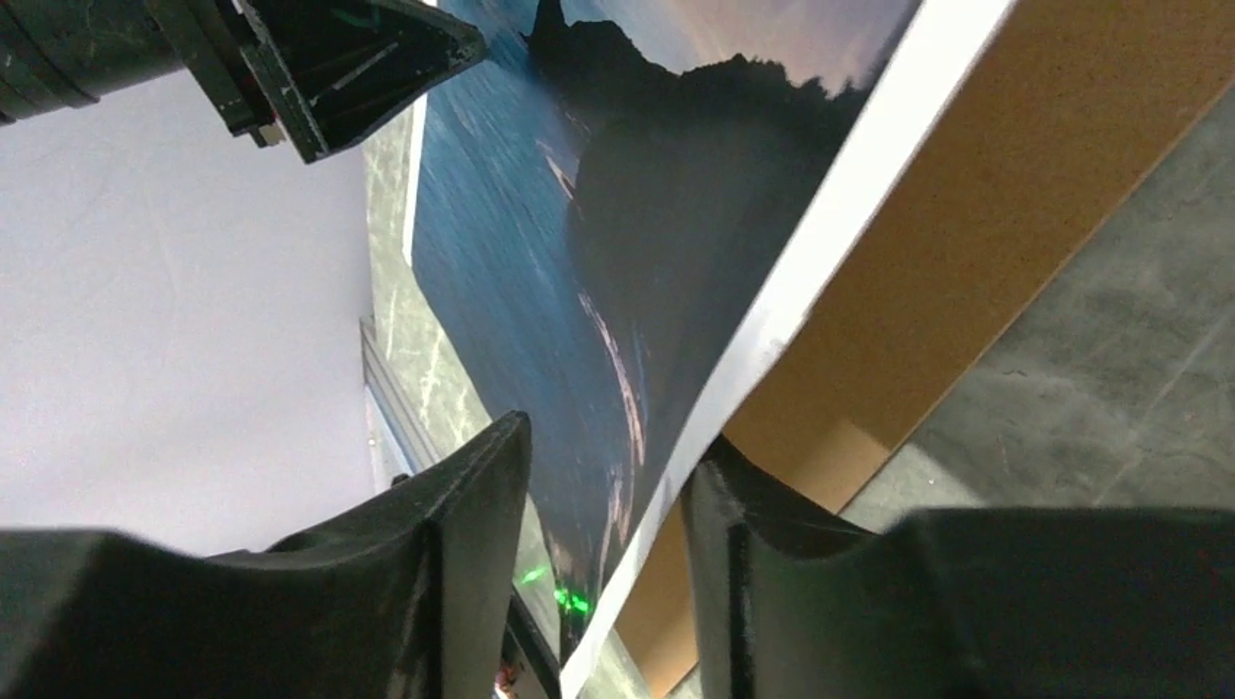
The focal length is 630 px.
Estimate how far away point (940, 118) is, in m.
0.12
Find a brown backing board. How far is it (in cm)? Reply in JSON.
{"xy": [1104, 73], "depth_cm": 10.0}
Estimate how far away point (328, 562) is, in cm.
5.9
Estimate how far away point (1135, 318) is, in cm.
10.4
